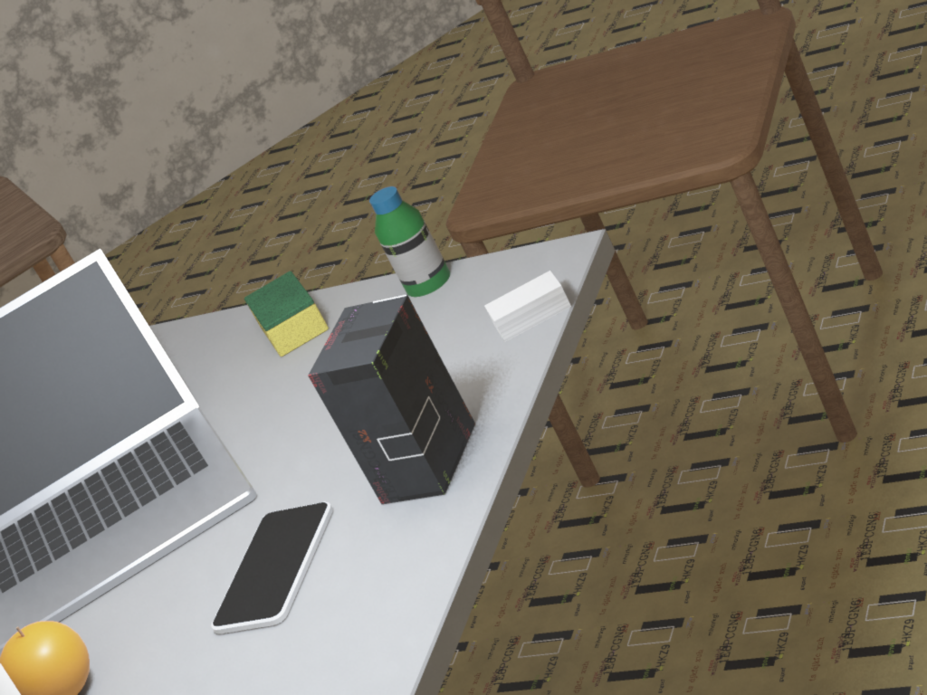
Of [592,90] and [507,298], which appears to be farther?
[592,90]

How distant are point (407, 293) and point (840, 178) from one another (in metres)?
1.059

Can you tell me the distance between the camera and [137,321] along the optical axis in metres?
2.044

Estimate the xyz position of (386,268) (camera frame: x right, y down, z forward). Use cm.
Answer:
(-14.2, -14.5, 370.7)

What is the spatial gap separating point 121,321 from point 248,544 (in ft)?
1.135

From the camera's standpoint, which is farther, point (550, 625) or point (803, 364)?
point (803, 364)

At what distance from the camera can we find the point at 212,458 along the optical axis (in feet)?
6.352

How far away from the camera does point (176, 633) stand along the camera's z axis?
1.739 meters

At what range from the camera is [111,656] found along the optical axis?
1752 mm

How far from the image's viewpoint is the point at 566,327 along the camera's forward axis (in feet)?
6.194

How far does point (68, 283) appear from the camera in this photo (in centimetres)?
204.4

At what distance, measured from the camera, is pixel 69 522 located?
195.0 centimetres

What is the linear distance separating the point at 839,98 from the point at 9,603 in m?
2.063

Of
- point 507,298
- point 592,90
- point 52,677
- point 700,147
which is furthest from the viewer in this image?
point 592,90

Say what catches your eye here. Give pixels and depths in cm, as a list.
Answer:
- sponge (286, 313): 205.5 cm
- bottle (408, 243): 201.9 cm

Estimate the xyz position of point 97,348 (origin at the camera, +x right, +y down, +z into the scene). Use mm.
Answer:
(-369, 1, 2036)

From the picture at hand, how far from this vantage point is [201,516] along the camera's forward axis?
185.7 cm

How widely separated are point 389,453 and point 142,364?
0.412 m
